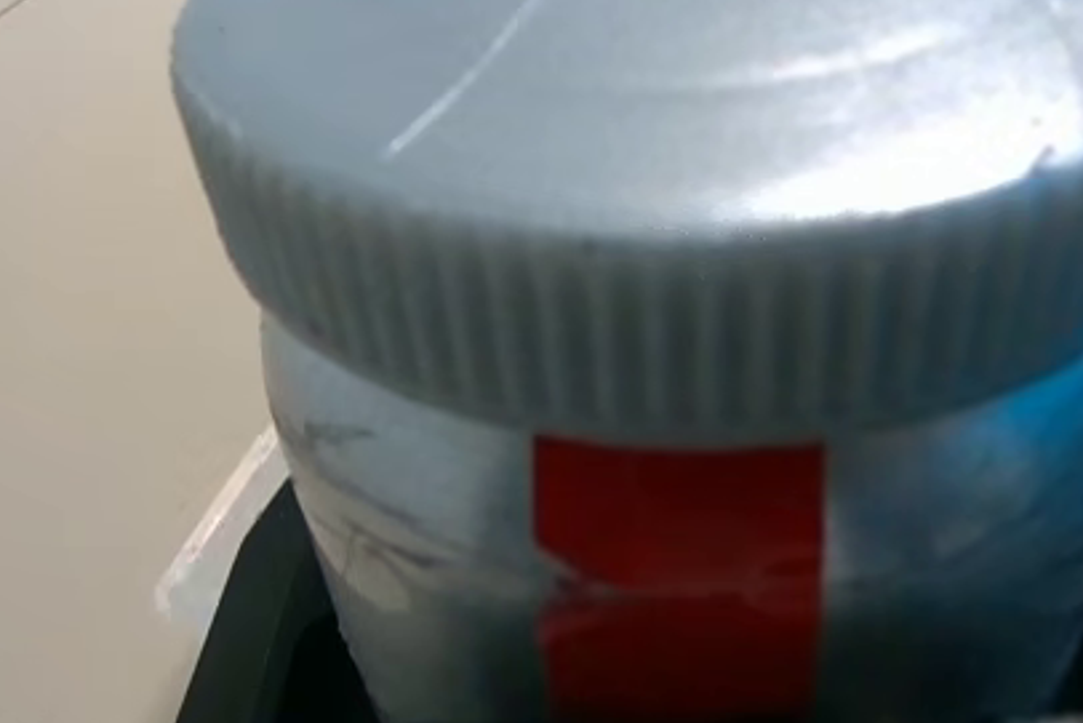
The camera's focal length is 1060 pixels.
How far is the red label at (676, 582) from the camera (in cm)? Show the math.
True size ≈ 1.4 cm
Edges: (582, 582), (820, 582)
Size in pixels = 820 - 582 = 238 px
Distance = focal length × true size / size in pixels = 1060 × 1.4 / 238 = 6.2 cm
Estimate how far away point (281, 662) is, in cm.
8.3
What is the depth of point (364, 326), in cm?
5.7
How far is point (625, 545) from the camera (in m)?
0.061
